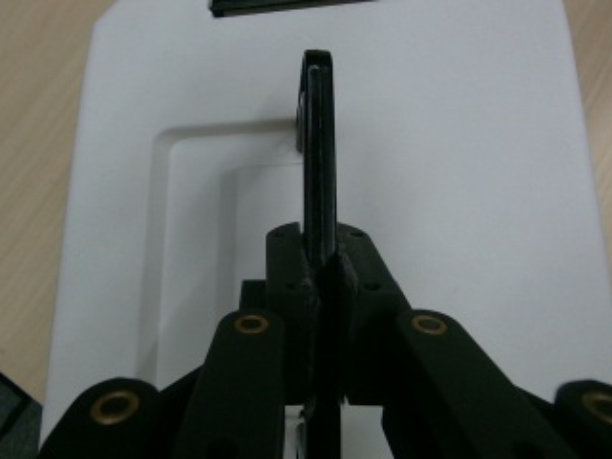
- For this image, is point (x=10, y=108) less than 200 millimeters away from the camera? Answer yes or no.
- No
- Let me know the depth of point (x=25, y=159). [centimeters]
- 25.5 centimeters, roughly.
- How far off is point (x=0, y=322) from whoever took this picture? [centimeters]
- Somewhere near 23.6 centimeters.
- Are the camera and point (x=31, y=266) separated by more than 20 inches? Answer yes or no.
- No
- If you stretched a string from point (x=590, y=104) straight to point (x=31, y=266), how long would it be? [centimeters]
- About 34.7 centimeters.
